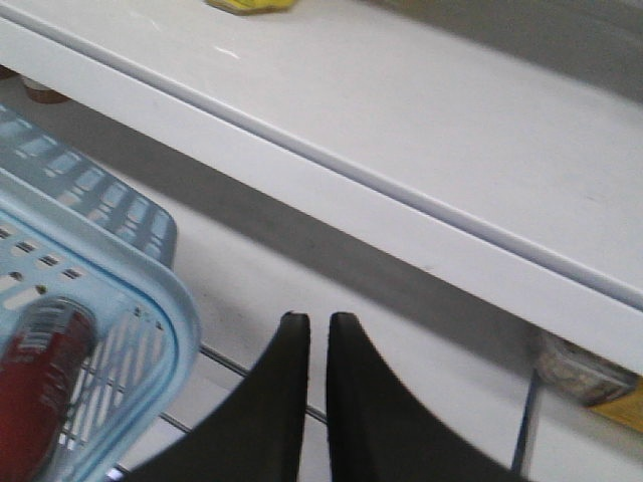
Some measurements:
Input: Of the spot at pixel [219, 101] and the spot at pixel [418, 357], which one is farther from the camera? Reply in plain English.
Output: The spot at pixel [418, 357] is further.
Input: Of the spot at pixel [74, 218] and the spot at pixel [339, 394], which one is farther from the camera? Reply in plain English.
Output: The spot at pixel [74, 218] is further.
Input: Of the spot at pixel [178, 46] and the spot at pixel [182, 220], which one is farther from the camera? Reply in plain English.
Output: The spot at pixel [182, 220] is further.
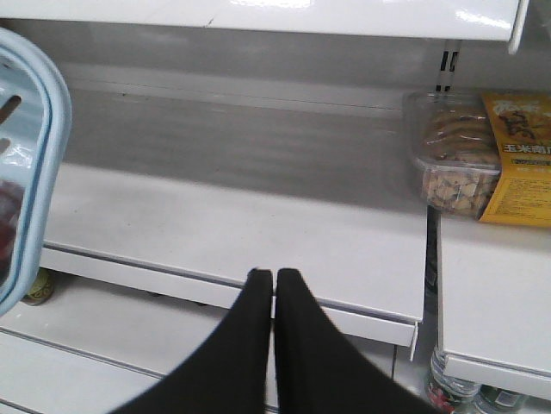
Input: Of the spot at pixel [276, 312] and the spot at pixel [145, 133], which one is farther from the camera? Reply in plain English.
Output: The spot at pixel [145, 133] is further.
Input: Of the spot at pixel [363, 361] and the spot at pixel [40, 185], which one is farther from the camera? Reply in plain English.
Output: The spot at pixel [40, 185] is further.
Input: Of the spot at pixel [201, 315] and the spot at pixel [446, 297], which one is farther from the camera? Reply in plain English.
Output: The spot at pixel [201, 315] is further.
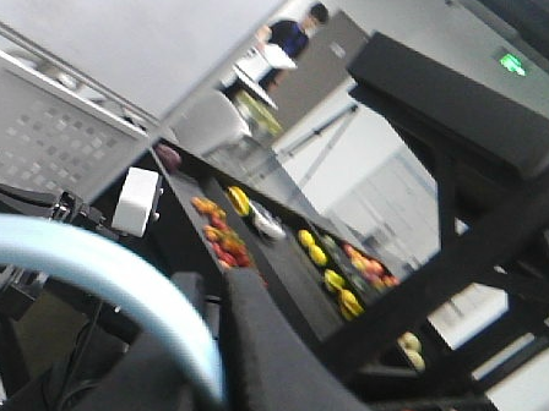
Input: Of the spot at pixel [489, 105] and the spot at pixel [66, 365], which one is farther from the camera? Reply in plain English.
Output: The spot at pixel [489, 105] is further.
Input: Of the spot at pixel [174, 86] and the spot at pixel [419, 371], which one is farther from the camera? Reply in plain English.
Output: The spot at pixel [419, 371] is further.
